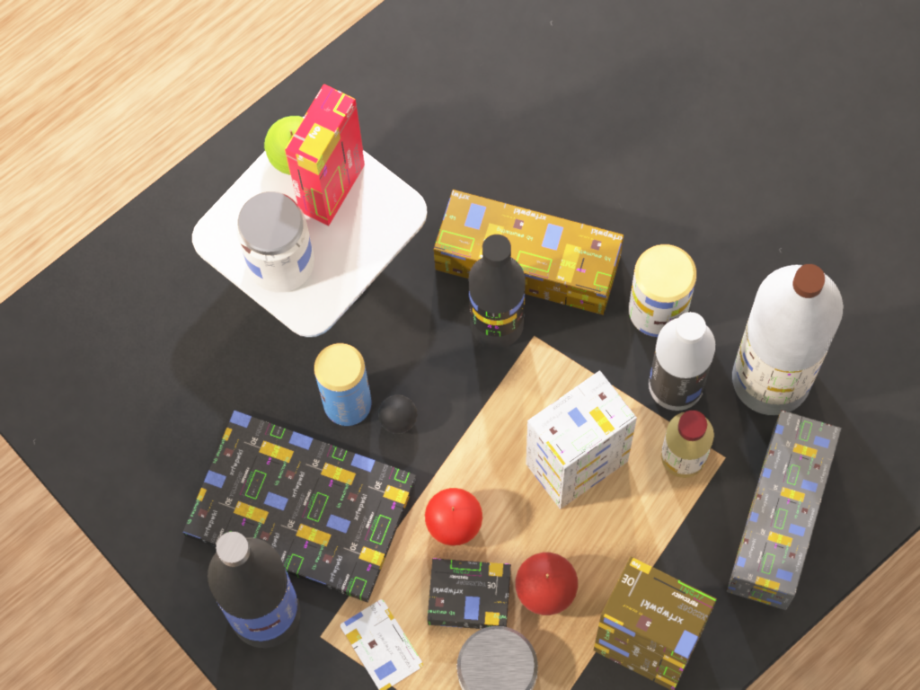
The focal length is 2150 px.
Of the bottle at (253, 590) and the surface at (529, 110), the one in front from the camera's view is the bottle at (253, 590).
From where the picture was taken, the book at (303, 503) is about 8 ft away.
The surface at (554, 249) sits 8 ft from the camera.
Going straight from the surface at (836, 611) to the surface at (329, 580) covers 3 ft.
